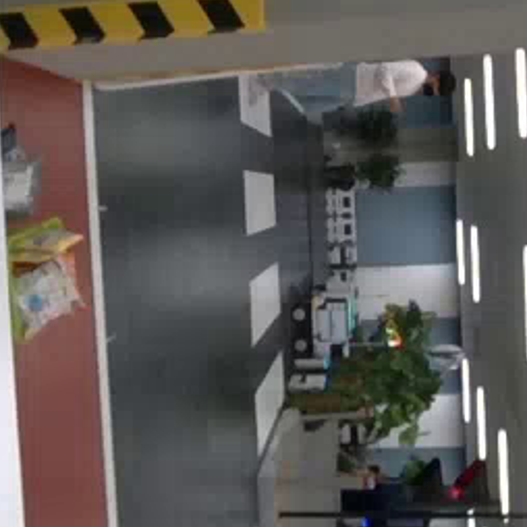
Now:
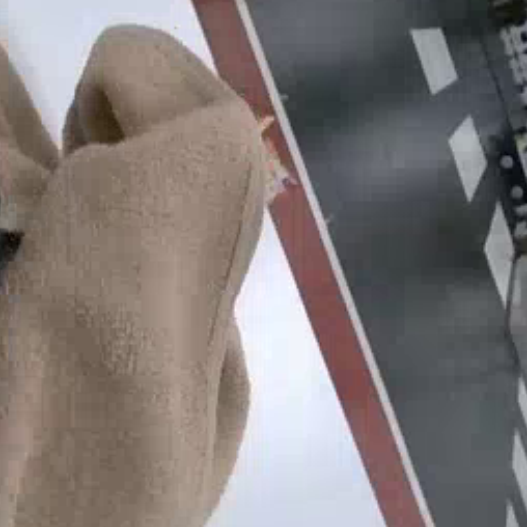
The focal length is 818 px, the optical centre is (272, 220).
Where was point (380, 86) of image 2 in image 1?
[200, 215]
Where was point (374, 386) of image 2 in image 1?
[106, 516]
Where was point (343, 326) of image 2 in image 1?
[92, 449]
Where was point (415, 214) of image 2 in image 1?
[198, 348]
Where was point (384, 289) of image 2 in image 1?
[146, 417]
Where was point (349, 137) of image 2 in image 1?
[155, 260]
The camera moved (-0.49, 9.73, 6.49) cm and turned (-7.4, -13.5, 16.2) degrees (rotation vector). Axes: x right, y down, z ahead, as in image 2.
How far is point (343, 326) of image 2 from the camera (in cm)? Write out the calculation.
Same point in image 1: (92, 449)
Lens distortion: small
Corrected for the turn = (92, 449) rotated by (7.4, 13.5, -16.2) degrees = (341, 349)
Shift in y = 349 − 326 = 23 px
Pixels from centre = 349 − 220 = 129 px
Depth = (focal length × move down − pixels from centre × move ahead) / shift = (818 × 9.73 − 129 × 6.49) / 23 = (7959.14 − 837.21) / 23 = 7121.93 / 23 = 309.6 cm
